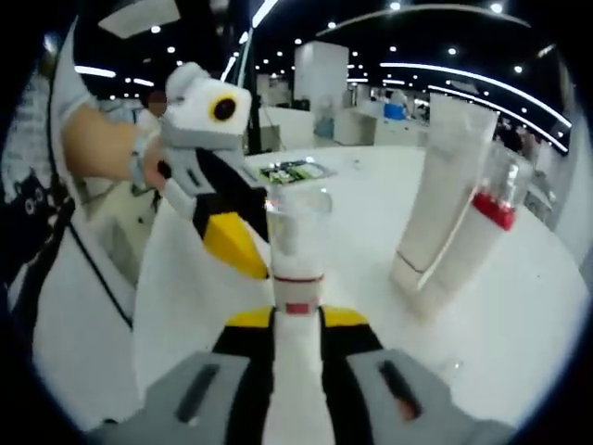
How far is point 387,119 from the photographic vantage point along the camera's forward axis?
2.307 meters

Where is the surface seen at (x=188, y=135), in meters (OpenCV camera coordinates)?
(-0.092, -0.072, 0.134)

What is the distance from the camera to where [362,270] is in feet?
0.683

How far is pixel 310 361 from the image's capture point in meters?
0.126

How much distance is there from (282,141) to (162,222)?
1911mm

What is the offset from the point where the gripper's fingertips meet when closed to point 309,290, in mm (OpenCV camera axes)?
(-4, -16, -25)

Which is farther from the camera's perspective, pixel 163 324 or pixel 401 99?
pixel 401 99

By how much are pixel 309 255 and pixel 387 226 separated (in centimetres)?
22.6

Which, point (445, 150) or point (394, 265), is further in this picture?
point (394, 265)

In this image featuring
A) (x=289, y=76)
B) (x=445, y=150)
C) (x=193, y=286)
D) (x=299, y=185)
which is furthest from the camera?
(x=289, y=76)

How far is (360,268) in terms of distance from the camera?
210mm

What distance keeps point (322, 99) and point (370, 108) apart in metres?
1.304

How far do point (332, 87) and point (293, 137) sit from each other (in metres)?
2.593

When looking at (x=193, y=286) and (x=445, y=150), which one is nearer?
(x=445, y=150)

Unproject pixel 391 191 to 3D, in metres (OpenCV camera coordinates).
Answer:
(0.202, -0.063, 0.379)

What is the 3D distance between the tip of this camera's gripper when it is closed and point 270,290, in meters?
0.070

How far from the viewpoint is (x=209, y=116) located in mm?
136

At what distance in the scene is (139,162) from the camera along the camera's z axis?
0.160 m

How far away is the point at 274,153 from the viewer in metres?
0.564

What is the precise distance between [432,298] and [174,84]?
297 mm

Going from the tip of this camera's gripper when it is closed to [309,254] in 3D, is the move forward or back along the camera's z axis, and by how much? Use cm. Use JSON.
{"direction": "back", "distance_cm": 3.4}

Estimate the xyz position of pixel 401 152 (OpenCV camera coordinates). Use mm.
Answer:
(441, -289, 699)

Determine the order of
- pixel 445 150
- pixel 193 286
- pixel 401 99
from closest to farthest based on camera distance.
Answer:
pixel 445 150 < pixel 193 286 < pixel 401 99

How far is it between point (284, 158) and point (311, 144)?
5.647 ft

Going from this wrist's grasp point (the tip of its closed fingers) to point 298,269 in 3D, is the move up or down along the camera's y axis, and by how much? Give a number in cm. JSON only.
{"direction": "up", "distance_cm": 3.1}

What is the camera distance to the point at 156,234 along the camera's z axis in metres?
0.245

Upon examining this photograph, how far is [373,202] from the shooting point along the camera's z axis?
335mm
